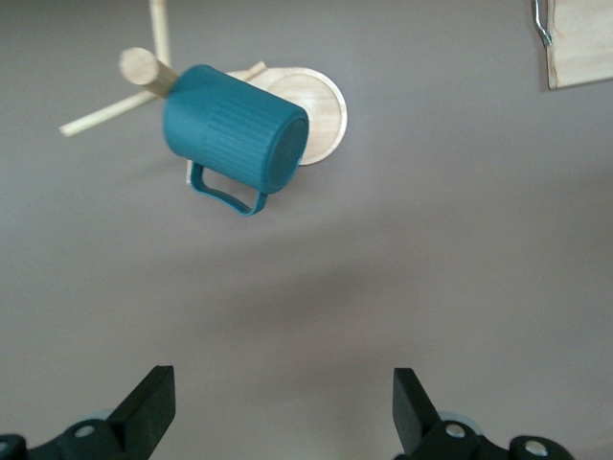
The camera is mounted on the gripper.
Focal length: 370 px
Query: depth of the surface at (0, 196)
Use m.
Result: ~0.529 m
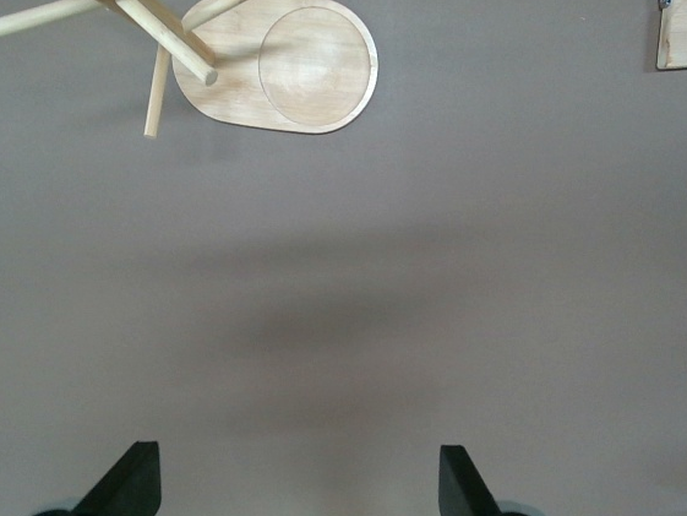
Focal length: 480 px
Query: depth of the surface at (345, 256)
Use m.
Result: ~0.566 m
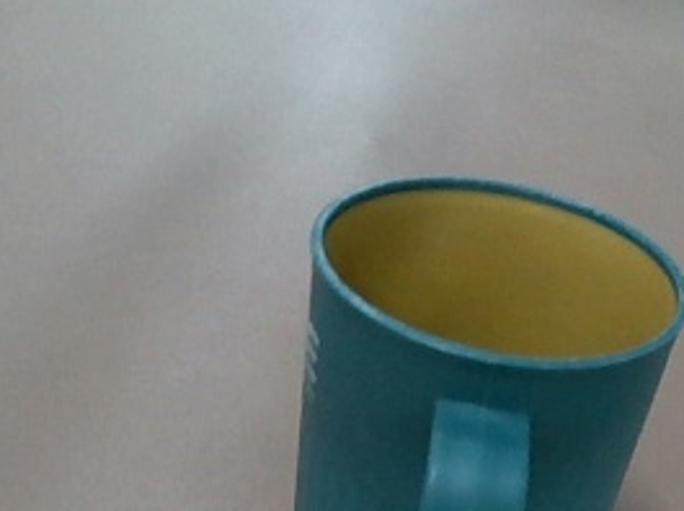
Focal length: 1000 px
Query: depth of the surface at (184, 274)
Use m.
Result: ~0.381 m
